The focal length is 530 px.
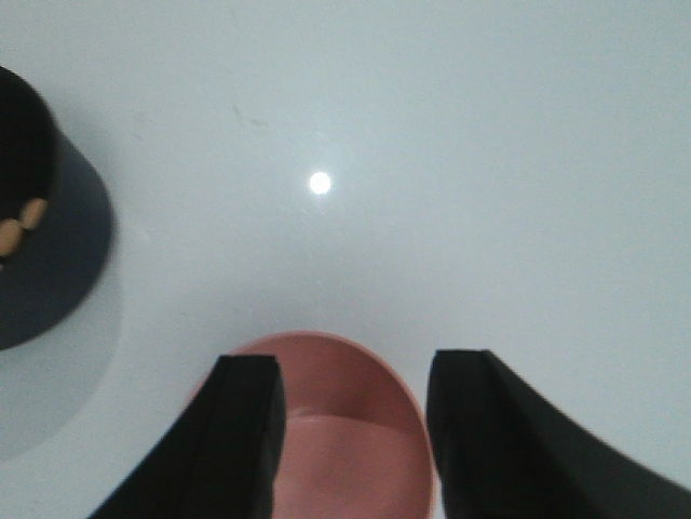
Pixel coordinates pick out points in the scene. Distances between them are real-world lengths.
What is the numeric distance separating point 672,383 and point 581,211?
0.125 meters

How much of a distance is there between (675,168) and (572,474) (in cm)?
39.7

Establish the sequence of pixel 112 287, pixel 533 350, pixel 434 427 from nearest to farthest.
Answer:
pixel 434 427
pixel 533 350
pixel 112 287

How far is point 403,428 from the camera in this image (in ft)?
0.972

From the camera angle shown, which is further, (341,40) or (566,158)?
(341,40)

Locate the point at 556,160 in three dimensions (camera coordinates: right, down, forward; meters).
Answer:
(0.160, -0.064, 0.398)

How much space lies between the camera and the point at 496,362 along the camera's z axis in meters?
0.106

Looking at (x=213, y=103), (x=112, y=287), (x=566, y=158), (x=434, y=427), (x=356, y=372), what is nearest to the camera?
(x=434, y=427)

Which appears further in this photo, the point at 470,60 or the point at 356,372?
the point at 470,60

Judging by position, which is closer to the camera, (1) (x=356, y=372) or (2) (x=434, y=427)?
(2) (x=434, y=427)

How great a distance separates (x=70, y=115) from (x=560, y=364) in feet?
1.324

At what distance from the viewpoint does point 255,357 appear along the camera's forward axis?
4.66 inches

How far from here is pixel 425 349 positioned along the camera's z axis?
0.340 m

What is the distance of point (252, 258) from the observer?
0.369 metres

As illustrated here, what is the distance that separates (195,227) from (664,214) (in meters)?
0.332

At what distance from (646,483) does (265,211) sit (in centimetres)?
33.5

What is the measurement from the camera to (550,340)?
0.344 m

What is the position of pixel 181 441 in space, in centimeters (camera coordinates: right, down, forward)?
(-2.7, 3.3, 9.1)

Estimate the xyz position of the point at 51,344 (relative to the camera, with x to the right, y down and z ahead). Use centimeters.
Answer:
(-19.0, 6.3, 34.9)

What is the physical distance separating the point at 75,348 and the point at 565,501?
347mm

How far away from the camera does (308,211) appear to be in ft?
1.261

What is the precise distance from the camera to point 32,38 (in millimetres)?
454

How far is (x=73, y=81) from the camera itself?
17.18 inches
